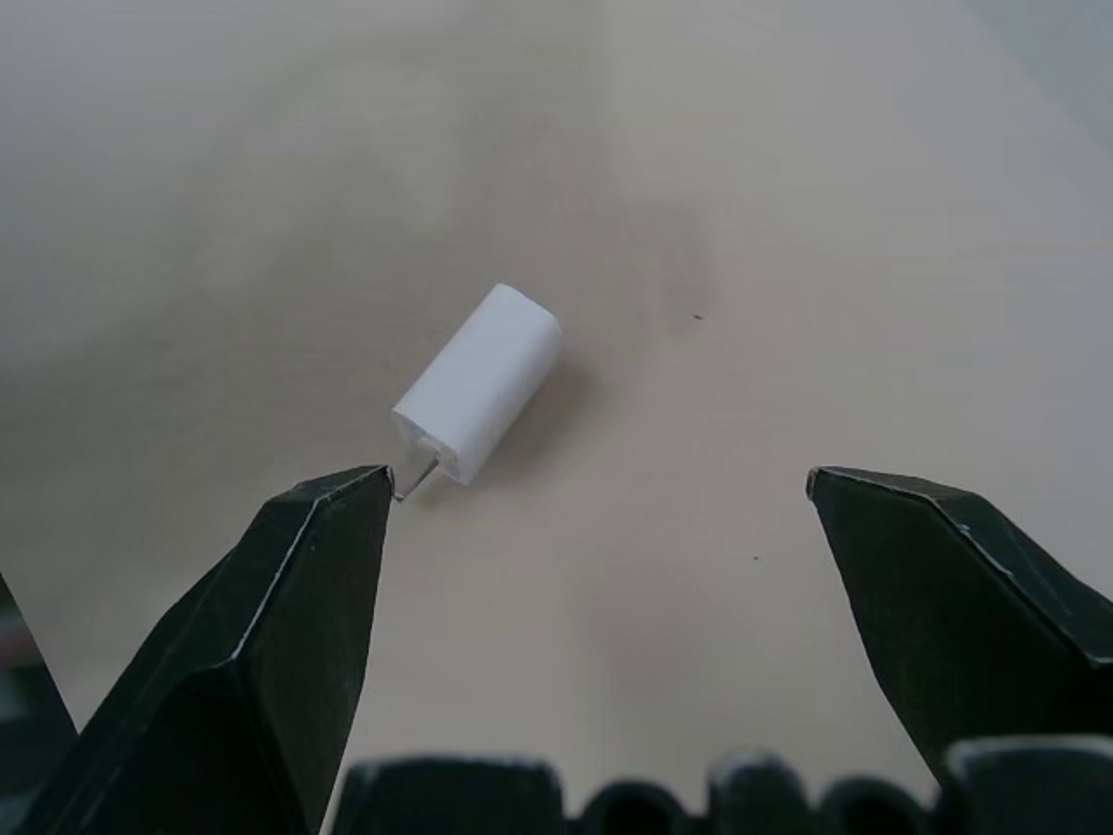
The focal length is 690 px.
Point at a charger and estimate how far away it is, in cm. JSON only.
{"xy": [479, 381], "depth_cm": 18.1}
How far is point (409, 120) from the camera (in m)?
0.241
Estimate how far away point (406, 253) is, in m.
0.225
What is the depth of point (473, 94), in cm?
24.9
